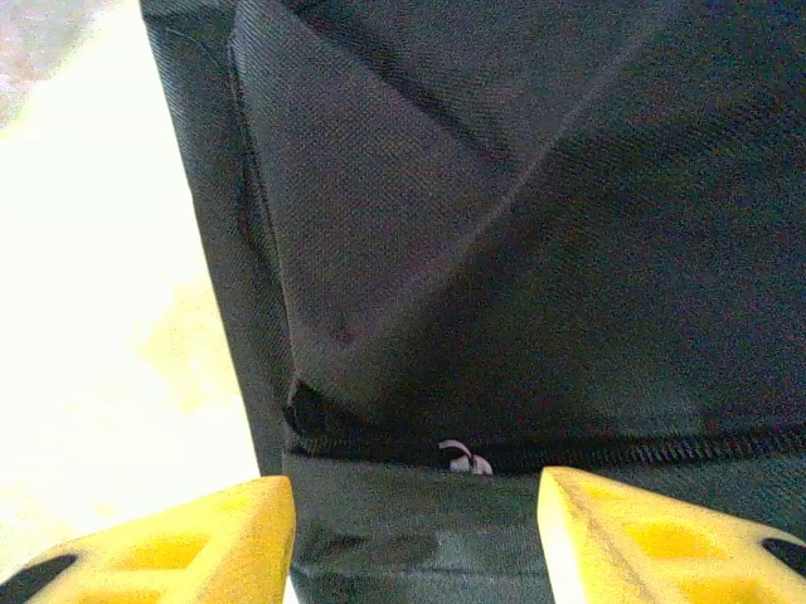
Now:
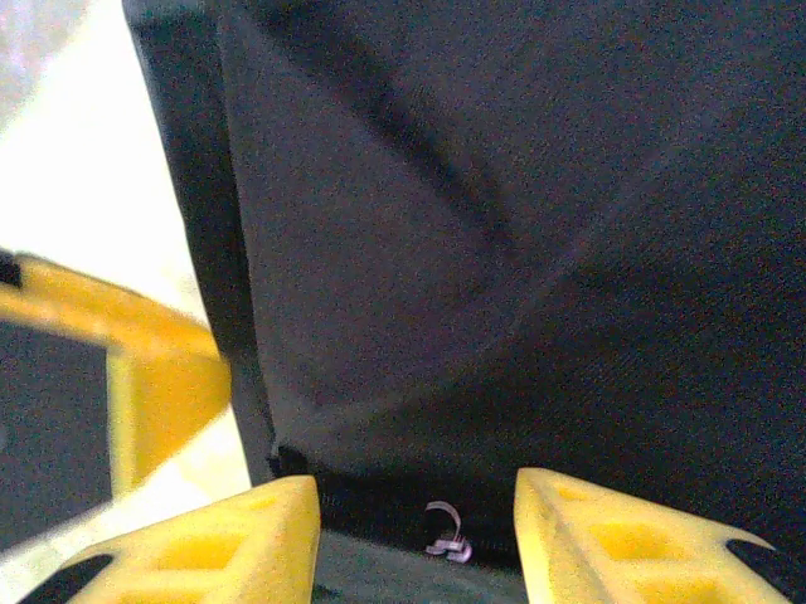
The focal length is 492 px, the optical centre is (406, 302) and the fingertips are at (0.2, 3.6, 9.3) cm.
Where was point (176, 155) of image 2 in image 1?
[192, 139]
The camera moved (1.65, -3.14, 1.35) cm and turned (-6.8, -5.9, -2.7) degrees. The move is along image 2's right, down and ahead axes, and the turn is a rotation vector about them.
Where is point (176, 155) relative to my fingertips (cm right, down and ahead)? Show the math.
Match in image 1: (192, 139)
Lens distortion: small
With the camera's turn undone = (192, 139) rotated by (6.8, 5.9, 2.7) degrees = (250, 70)
Disparity in y = 70 − 155 = -85 px
Pixels from centre = 70 − 302 = -232 px
Depth = (focal length × move down − pixels from centre × move ahead) / disparity = (492 × (-3.14) − (-232) × 1.35) / (-85) = (-1544.88 − (-313.2)) / (-85) = -1231.68 / (-85) = 14.5 cm
Right of the camera = (x − centre x) × depth / focal length = (176 − 406) × 14.5 / 492 = -6.8 cm
Down from the camera = (y − centre y) × depth / focal length = (155 − 302) × 14.5 / 492 = -4.3 cm
Offset = (right, down, depth) − fingertips = (-6.8, -4.3, 14.5) − (0.2, 3.6, 9.3) = (-7.0, -7.9, 5.2) cm
Between the fingers? no
